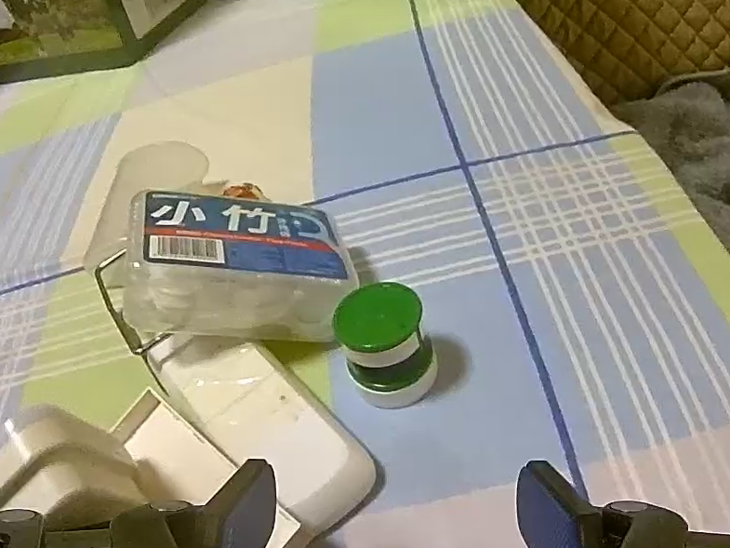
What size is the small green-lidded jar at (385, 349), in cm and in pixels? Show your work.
Physical size ≈ 4.4 cm
Edge pixels: (369, 285), (401, 406)
Size in pixels = √((401 − 369)² + (406 − 285)²) = 125 px
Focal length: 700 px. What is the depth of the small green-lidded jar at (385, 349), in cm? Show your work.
Depth = focal length × physical size / size in pixels = 700 × 4.4 / 125 = 24.6 cm
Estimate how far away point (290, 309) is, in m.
0.253
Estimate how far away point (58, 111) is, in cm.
50.6
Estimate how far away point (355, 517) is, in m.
0.218
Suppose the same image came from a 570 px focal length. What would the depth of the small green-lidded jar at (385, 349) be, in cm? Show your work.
Depth = focal length × physical size / size in pixels = 570 × 4.4 / 125 = 20.1 cm
